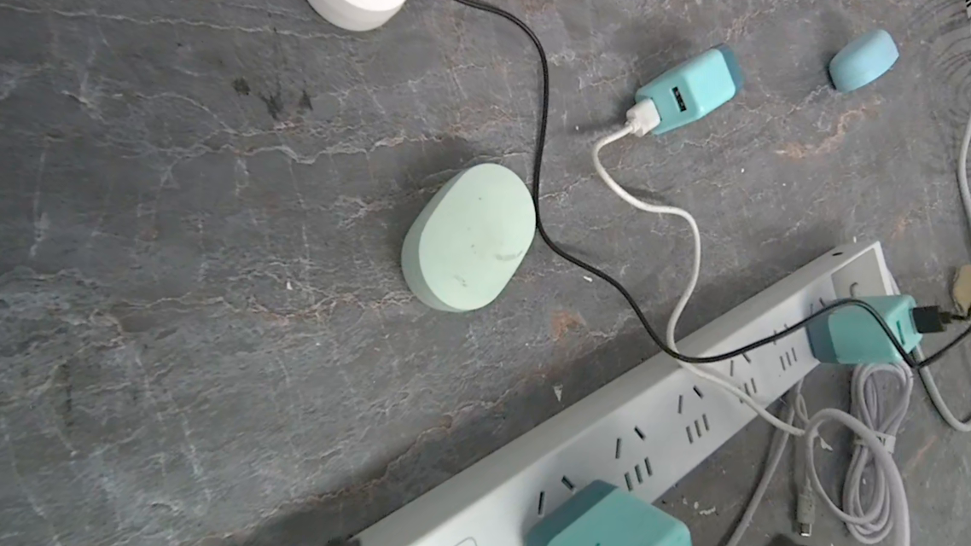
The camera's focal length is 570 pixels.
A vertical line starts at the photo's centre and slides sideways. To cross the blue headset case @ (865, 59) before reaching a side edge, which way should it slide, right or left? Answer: right
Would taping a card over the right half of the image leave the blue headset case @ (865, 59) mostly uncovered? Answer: no
